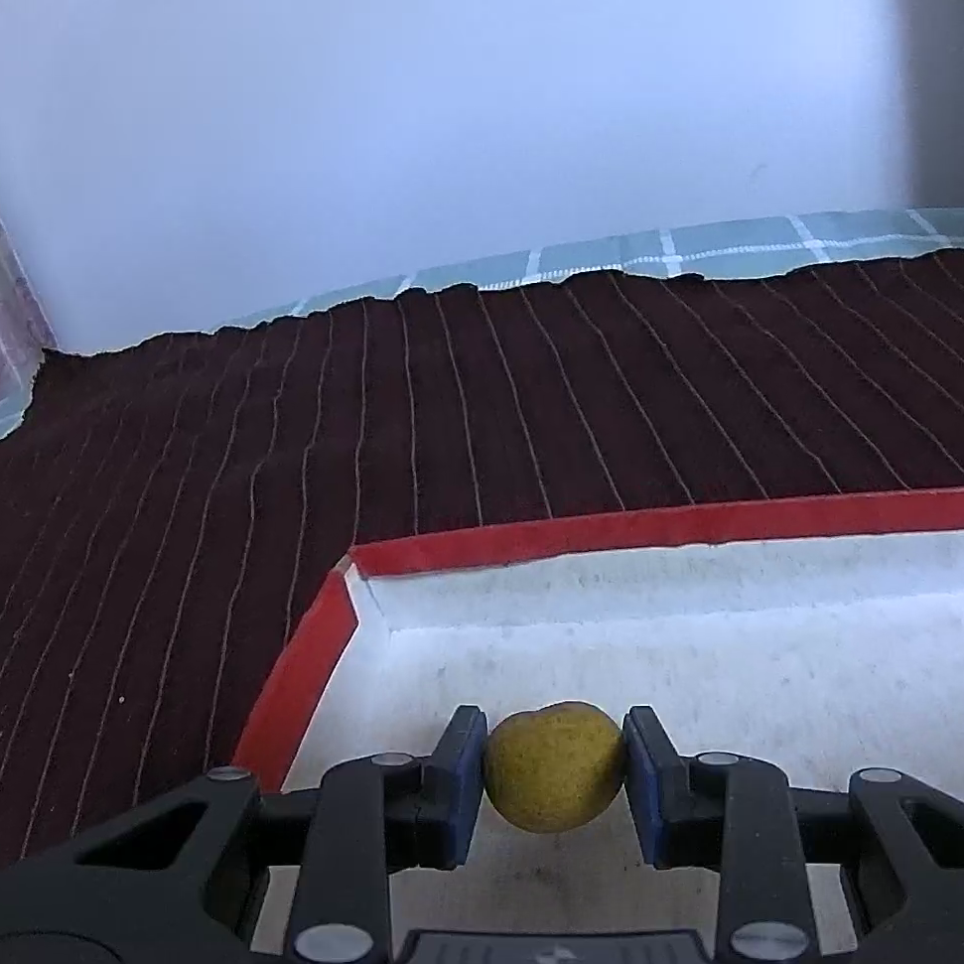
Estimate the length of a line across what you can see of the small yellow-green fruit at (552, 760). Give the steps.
Physical span ≈ 2.4 cm
Opposite edges: (541, 709), (568, 830)
Span in the image = √((568 - 541)² + (830 - 709)²) = 124 px
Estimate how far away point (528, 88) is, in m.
0.607
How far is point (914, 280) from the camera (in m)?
0.342
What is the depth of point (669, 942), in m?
0.060
